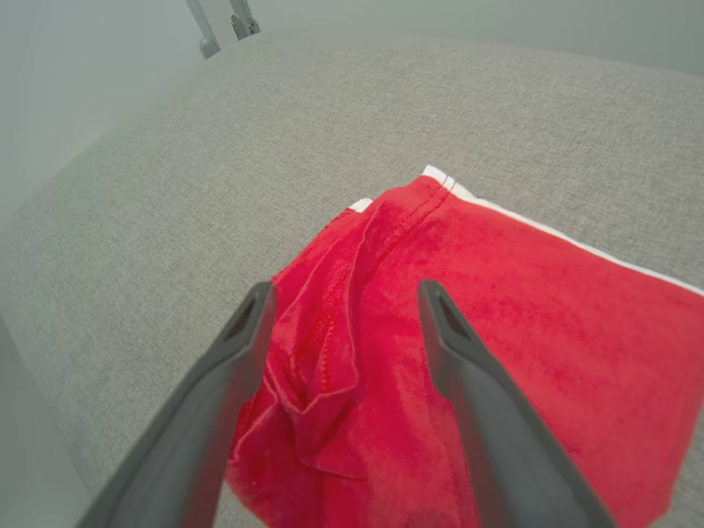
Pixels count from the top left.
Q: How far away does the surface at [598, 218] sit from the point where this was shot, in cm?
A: 17.3 cm
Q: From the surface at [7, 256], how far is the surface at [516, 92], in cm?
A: 41.2 cm
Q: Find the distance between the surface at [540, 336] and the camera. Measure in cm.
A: 15.0 cm
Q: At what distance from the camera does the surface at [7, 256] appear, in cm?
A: 27.3 cm
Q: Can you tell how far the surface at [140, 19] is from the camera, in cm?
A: 62.2 cm
